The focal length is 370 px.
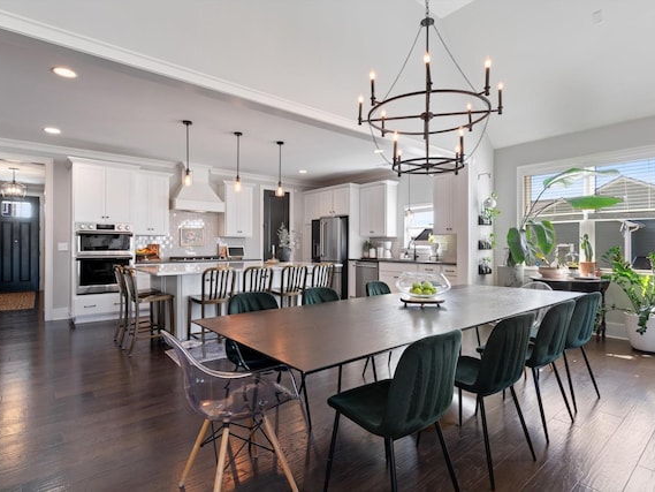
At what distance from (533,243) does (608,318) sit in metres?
1.28

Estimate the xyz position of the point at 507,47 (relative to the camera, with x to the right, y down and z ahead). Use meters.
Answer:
(2.05, -2.26, 4.23)

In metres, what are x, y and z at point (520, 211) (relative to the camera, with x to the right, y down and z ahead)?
(2.86, -0.51, 5.48)

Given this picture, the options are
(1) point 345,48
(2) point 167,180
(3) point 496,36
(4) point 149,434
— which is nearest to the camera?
(4) point 149,434

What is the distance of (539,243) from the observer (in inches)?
183

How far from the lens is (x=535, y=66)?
429 centimetres

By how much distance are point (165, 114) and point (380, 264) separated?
13.6 ft

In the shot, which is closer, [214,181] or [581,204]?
[581,204]

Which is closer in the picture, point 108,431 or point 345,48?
point 108,431

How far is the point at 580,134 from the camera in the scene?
4910mm

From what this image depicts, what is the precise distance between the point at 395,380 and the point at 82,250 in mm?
5652

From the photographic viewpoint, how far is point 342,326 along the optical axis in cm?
203

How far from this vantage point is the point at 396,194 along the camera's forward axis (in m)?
7.20

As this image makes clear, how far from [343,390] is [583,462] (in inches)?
63.4

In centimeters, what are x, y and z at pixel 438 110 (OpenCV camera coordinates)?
(140, -172, 471)

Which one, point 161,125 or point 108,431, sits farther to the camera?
point 161,125

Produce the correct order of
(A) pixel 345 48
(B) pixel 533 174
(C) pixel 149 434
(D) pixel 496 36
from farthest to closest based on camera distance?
(B) pixel 533 174, (D) pixel 496 36, (A) pixel 345 48, (C) pixel 149 434

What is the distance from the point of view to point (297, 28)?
3.11 meters

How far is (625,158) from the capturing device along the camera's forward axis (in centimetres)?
454

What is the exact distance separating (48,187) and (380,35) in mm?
5272

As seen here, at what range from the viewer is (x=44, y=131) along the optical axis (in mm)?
4941

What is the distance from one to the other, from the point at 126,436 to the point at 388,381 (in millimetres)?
1633

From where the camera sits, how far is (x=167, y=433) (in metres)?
2.32
